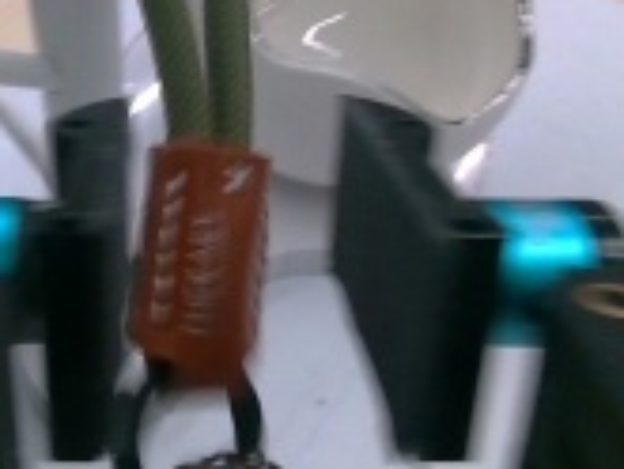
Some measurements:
How far from the camera would you say the surface at [572, 172] is in metres? 0.386
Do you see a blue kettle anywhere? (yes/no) no
Give the pixel coordinates of a brown leather tag. If something is missing from the image, reply "absent". [206, 259]
